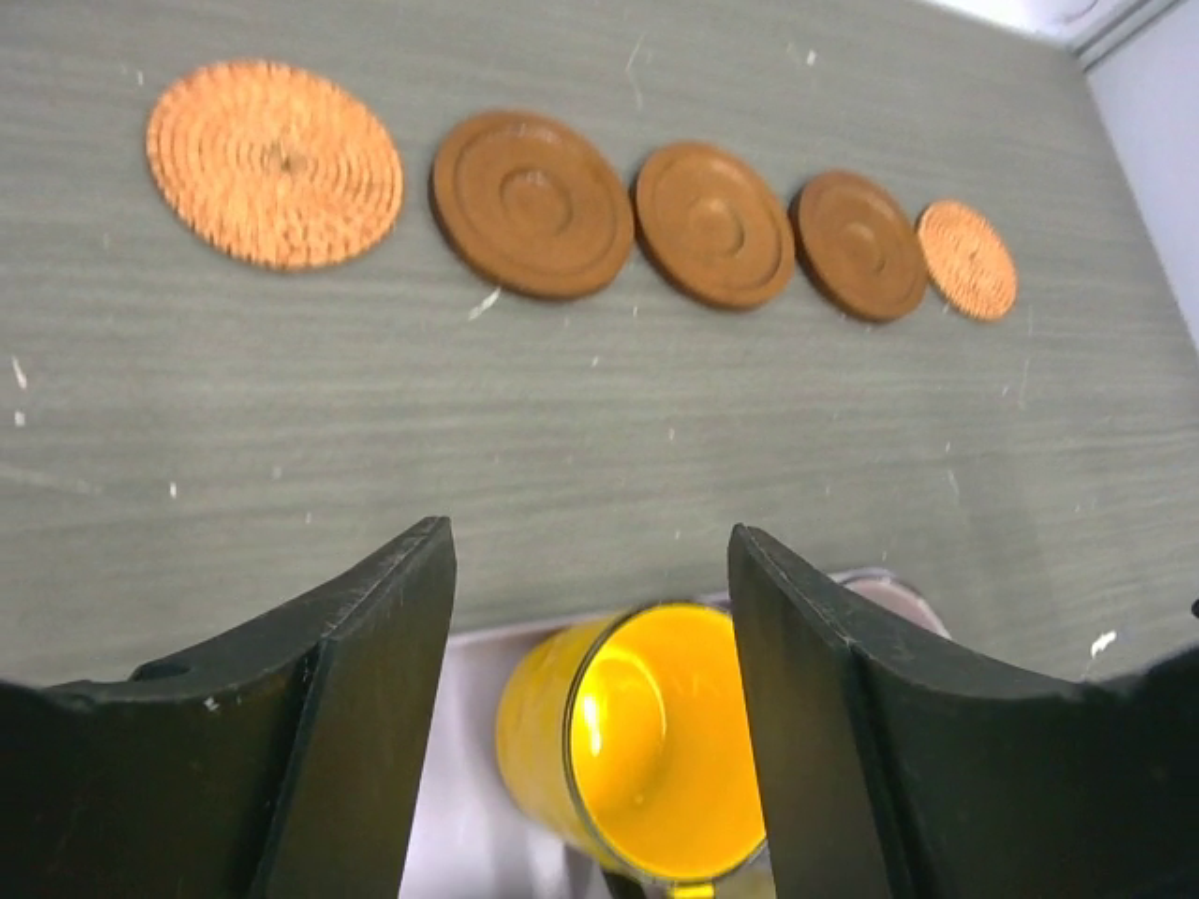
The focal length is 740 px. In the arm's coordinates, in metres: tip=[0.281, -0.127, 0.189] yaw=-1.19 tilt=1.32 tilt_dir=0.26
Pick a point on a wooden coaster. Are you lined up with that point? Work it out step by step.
Wooden coaster: at (276, 167)
Going straight down, the gripper lands at: (409, 648)
Gap right in the picture ≈ -0.086 m
Gap up in the picture ≈ 0.200 m
Picture right, in the arm's axes = (cos(yaw), sin(yaw)) = (cos(-1.19), sin(-1.19)) = (0.372, -0.928)
Picture up, in the arm's axes = (-sin(yaw), cos(yaw)) = (0.928, 0.372)
Move = gap right * picture right + gap up * picture up = -0.086 * (0.372, -0.928) + 0.200 * (0.928, 0.372) = (0.154, 0.154) m
New position = tip + move = (0.281, -0.127) + (0.154, 0.154) = (0.435, 0.027) m
Length of the move = sqrt(0.154^2 + 0.154^2) = 0.218 m
Lined up (within 0.02 m)? 0.218 >= 0.02, so no
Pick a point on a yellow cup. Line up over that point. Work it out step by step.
Yellow cup: at (622, 725)
Going straight down, the gripper lands at: (409, 648)
Gap right in the picture ≈ 0.090 m
Gap up in the picture ≈ -0.026 m
Picture right, in the arm's axes = (cos(yaw), sin(yaw)) = (cos(-1.19), sin(-1.19)) = (0.372, -0.928)
Picture up, in the arm's axes = (-sin(yaw), cos(yaw)) = (0.928, 0.372)
Move = gap right * picture right + gap up * picture up = 0.090 * (0.372, -0.928) + (-0.026) * (0.928, 0.372) = (0.009, -0.093) m
New position = tip + move = (0.281, -0.127) + (0.009, -0.093) = (0.290, -0.220) m
Length of the move = sqrt(0.009^2 + (-0.093)^2) = 0.093 m
Lined up before moving (within 0.02 m)? 0.093 >= 0.02, so no
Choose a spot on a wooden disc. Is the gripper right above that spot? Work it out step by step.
Wooden disc: at (531, 205)
Going straight down, the gripper lands at: (409, 648)
Gap right in the picture ≈ 0.032 m
Gap up in the picture ≈ 0.223 m
Picture right, in the arm's axes = (cos(yaw), sin(yaw)) = (cos(-1.19), sin(-1.19)) = (0.372, -0.928)
Picture up, in the arm's axes = (-sin(yaw), cos(yaw)) = (0.928, 0.372)
Move = gap right * picture right + gap up * picture up = 0.032 * (0.372, -0.928) + 0.223 * (0.928, 0.372) = (0.219, 0.053) m
New position = tip + move = (0.281, -0.127) + (0.219, 0.053) = (0.500, -0.074) m
Length of the move = sqrt(0.219^2 + 0.053^2) = 0.225 m
Lined up (within 0.02 m)? 0.225 >= 0.02, so no
